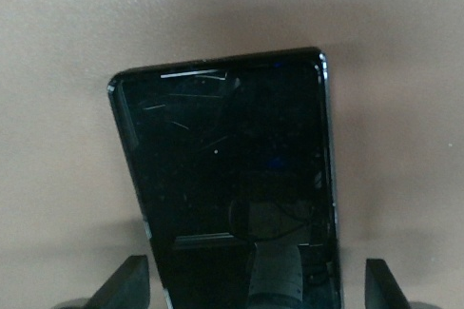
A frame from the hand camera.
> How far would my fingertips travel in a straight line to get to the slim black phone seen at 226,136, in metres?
About 0.072 m.
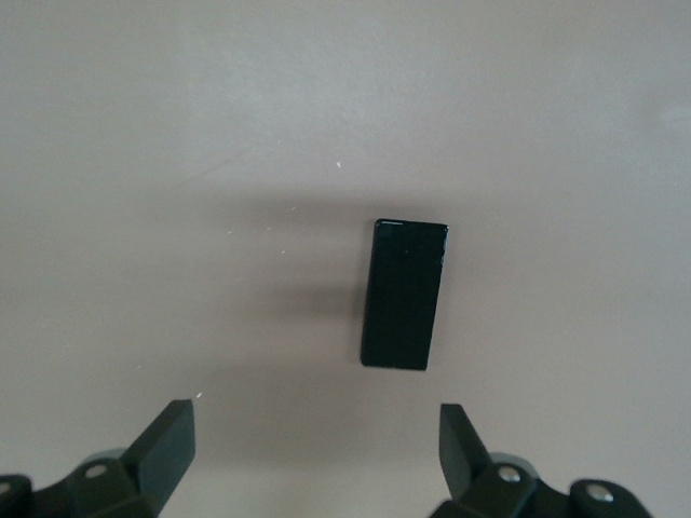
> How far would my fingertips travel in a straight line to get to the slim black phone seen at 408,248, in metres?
About 0.266 m.
